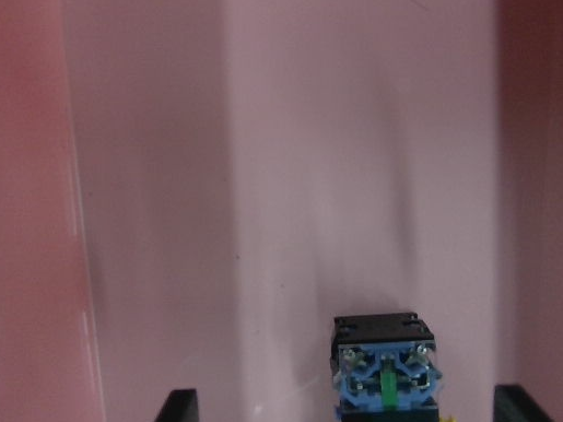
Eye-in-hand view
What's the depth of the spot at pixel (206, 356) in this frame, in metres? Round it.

Approximately 0.20 m.

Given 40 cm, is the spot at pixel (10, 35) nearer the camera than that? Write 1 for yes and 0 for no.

1

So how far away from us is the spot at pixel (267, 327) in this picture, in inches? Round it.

The spot at pixel (267, 327) sits about 8 in away.

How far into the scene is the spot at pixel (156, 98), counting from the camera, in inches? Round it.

Approximately 7 in.

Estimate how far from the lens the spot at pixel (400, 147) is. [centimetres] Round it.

I'd estimate 18 cm.

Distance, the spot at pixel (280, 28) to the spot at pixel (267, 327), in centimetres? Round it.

Roughly 11 cm in a straight line.

